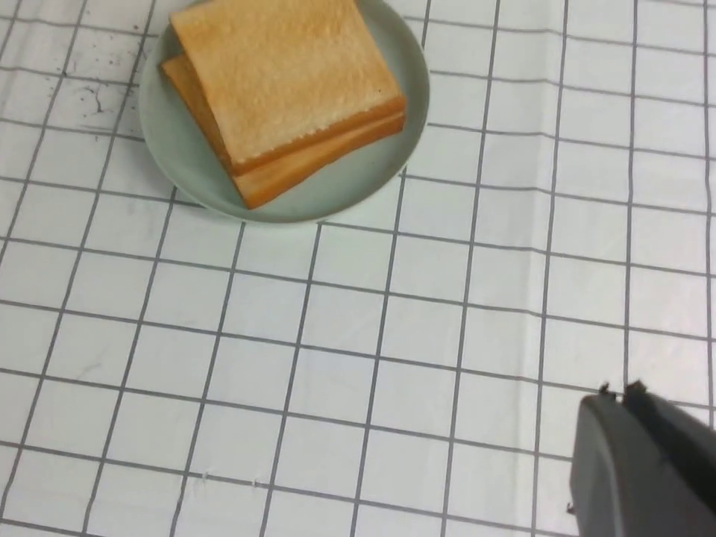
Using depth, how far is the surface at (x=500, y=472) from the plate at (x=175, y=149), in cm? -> I get 27.9 centimeters.
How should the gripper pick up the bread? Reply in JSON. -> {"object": "bread", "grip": "gentle, by opposite edges", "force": "low", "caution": "avoid squashing it or letting the slices slide apart"}
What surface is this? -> White with a dark grid pattern
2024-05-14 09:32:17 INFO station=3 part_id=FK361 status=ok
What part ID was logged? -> The logged part ID is FK361.
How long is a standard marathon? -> About 42.2 km
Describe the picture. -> Two slices of toasted-looking bread sit stacked on a pale green plate on a white surface with dark grid lines, with part of a dark gripper at the lower right.
